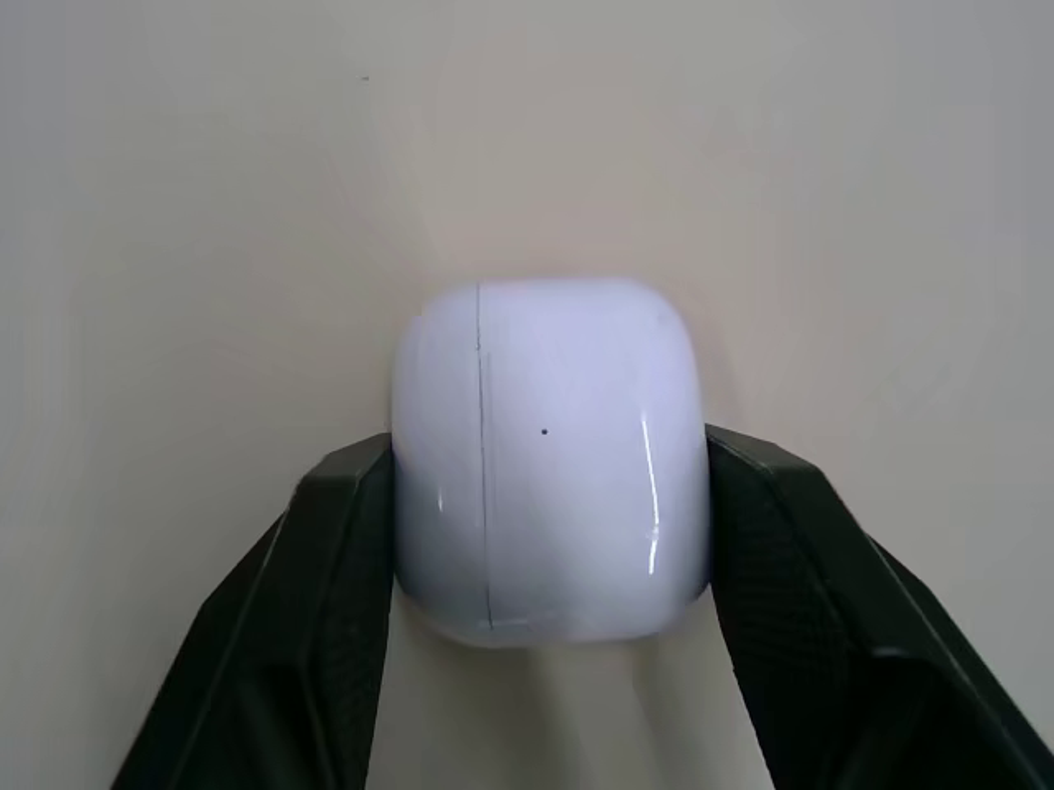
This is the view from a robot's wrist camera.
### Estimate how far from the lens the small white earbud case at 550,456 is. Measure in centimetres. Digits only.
8.1

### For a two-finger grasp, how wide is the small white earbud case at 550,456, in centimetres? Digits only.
4.1

